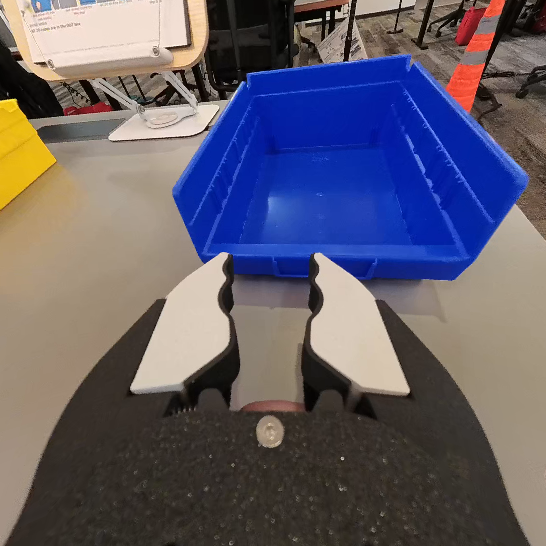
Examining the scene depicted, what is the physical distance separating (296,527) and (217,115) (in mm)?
646

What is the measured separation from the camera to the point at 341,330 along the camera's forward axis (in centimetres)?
7.9

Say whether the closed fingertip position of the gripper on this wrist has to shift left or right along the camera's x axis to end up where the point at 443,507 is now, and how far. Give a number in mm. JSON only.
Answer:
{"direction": "right", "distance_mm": 31}

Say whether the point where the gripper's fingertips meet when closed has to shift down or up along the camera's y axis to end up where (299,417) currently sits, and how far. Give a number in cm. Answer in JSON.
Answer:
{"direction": "down", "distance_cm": 4.3}

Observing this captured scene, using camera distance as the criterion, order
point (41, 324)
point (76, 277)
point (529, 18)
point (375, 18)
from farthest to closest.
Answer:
point (375, 18), point (529, 18), point (76, 277), point (41, 324)

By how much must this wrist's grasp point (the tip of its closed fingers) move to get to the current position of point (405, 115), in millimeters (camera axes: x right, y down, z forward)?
(159, -179, 131)

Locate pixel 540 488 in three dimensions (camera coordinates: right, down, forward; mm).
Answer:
(145, 117, 125)

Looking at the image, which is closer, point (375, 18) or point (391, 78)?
point (391, 78)

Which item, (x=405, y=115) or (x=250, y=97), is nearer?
(x=405, y=115)

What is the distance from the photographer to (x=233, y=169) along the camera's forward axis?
25.5cm

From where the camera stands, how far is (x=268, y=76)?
1.029 ft

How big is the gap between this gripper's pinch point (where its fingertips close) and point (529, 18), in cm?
508.4

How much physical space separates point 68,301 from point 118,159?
33.0cm

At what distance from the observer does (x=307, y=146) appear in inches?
14.90

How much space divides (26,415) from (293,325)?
221mm

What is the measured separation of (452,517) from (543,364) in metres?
0.199

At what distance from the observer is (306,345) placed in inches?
2.87

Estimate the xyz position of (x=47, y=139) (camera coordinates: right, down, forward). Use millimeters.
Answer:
(-543, -321, 552)

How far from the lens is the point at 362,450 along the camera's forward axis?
1.83 inches

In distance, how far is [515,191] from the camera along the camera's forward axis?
127mm

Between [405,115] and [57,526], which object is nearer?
[57,526]

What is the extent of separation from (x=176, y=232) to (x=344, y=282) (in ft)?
0.824

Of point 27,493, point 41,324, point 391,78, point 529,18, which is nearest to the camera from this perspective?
point 27,493

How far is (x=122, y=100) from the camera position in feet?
1.616

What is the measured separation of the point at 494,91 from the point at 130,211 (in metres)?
3.038

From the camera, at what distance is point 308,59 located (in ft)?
10.455

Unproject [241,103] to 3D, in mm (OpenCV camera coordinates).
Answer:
(-40, -211, 285)
